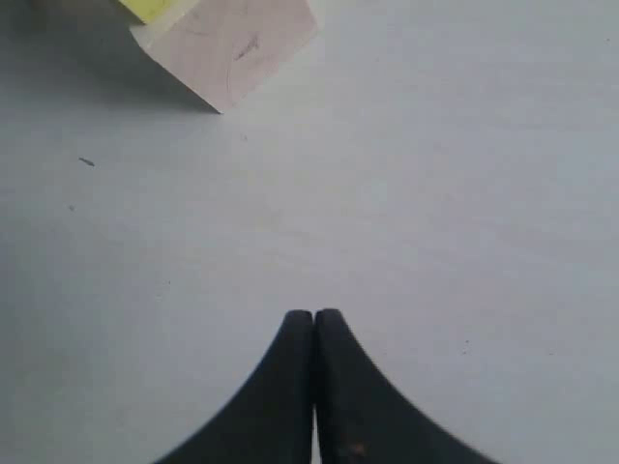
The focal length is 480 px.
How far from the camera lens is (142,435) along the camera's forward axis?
276mm

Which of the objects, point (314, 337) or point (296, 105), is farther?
point (296, 105)

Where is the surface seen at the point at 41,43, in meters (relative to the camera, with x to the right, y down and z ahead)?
(-0.195, -0.124, 0.352)

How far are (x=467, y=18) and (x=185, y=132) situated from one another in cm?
17.8

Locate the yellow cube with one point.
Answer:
(154, 9)

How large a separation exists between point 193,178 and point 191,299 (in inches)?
2.89

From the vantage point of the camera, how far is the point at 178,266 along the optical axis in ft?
0.944

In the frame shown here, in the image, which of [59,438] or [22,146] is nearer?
[59,438]

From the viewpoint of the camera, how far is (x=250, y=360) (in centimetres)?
26.5

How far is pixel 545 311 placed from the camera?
0.226 m

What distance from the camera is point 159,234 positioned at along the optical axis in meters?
0.295

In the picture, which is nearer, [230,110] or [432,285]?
[432,285]

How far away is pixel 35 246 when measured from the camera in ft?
1.055

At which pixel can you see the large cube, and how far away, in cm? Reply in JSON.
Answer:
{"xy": [237, 43], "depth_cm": 25.3}

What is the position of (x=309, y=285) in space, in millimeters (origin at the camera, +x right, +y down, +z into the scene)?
(0, 40, 262)

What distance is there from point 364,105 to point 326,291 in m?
0.106

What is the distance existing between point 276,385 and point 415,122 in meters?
0.205

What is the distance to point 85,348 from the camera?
297mm

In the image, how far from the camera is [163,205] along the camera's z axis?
0.298 metres
